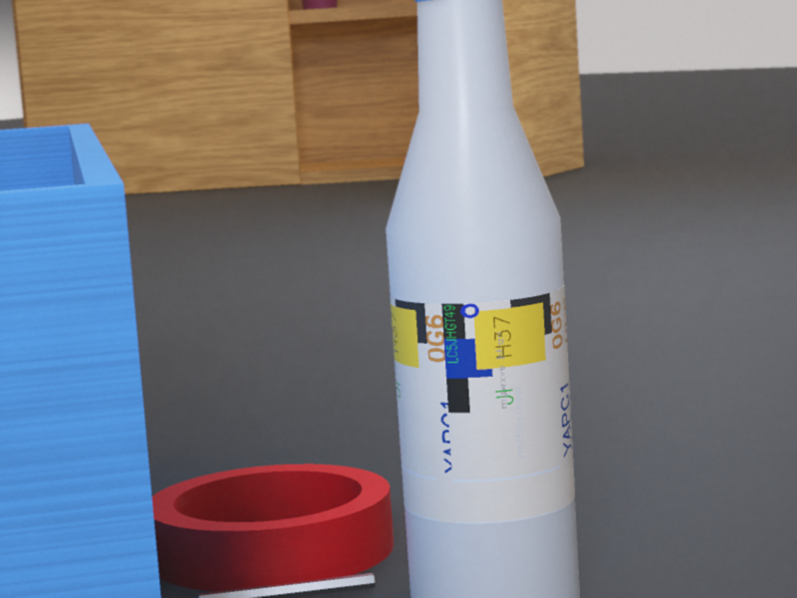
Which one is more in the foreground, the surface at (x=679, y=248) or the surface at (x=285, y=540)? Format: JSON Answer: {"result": "surface at (x=285, y=540)"}
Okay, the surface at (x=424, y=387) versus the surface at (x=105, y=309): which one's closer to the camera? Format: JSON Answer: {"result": "surface at (x=105, y=309)"}
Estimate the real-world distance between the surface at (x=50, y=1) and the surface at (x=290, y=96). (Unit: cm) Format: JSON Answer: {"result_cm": 35.8}
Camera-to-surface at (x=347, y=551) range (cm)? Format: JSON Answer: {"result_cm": 66.3}
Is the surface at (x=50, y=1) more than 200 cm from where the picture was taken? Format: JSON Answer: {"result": true}
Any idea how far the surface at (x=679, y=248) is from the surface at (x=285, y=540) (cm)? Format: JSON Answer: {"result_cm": 92.5}
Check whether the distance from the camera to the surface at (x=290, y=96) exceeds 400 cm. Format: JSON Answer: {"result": false}
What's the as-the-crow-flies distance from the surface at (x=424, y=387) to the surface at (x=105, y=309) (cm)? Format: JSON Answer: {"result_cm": 15.3}
